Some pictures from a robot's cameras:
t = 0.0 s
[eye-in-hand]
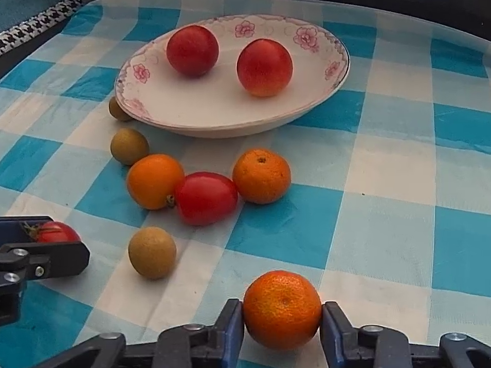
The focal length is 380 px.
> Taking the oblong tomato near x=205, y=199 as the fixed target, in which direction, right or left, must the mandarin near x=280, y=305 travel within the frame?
Left
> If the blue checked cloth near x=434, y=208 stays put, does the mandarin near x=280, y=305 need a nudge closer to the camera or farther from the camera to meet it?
Farther
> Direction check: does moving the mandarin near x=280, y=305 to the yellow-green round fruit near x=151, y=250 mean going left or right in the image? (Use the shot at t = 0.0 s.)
Left
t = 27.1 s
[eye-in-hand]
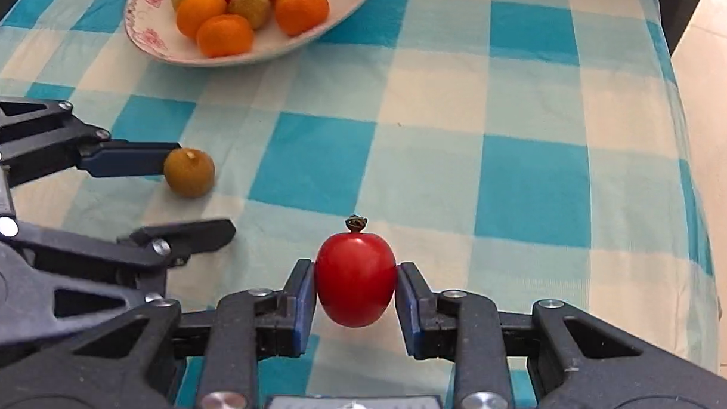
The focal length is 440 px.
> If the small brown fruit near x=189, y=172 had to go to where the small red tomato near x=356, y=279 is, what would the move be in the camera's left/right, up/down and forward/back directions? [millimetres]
Right: 82mm / down: 33mm / back: 76mm
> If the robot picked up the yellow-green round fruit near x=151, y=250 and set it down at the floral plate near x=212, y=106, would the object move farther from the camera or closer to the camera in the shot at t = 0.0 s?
Farther
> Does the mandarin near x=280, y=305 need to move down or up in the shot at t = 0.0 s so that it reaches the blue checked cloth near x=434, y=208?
Up
